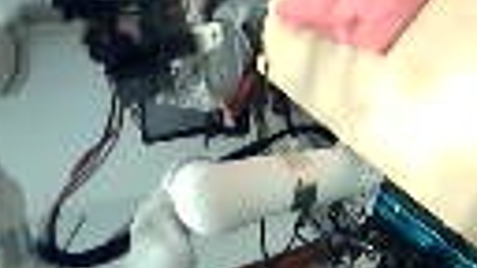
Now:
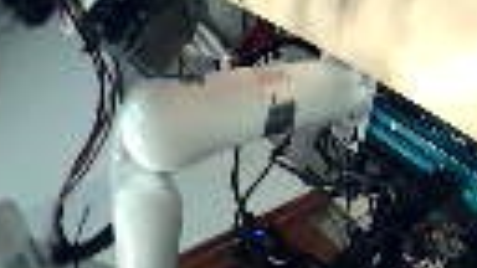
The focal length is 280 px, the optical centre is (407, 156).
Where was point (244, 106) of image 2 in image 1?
[276, 189]
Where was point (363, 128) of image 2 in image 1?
[371, 205]
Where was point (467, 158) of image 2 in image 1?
[458, 245]
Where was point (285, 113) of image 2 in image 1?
[307, 194]
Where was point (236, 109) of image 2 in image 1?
[270, 192]
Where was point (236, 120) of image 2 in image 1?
[270, 201]
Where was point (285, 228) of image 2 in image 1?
out of view
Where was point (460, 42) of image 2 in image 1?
[452, 159]
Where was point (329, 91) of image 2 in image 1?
[345, 176]
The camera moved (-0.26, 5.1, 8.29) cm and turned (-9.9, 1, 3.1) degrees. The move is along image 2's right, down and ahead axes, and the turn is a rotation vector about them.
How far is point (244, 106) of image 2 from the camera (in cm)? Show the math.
Match in image 1: (276, 189)
Lens distortion: too large to triangulate
Depth by eye ≈ 29.4 cm
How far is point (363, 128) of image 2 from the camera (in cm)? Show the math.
Match in image 1: (371, 205)
Lens distortion: small
Corrected for the turn = (371, 205) rotated by (9.9, -1, -3.1) degrees = (368, 158)
Disparity in y = 158 - 128 = 30 px
Pixels from centre = 158 - 156 = 2 px
Depth = (focal length * move down - pixels from centre * move ahead) / disparity = (280 * 5.1 - 2 * 8.29) / 30 = (1428 - 16.58) / 30 = 1411.42 / 30 = 47.0 cm
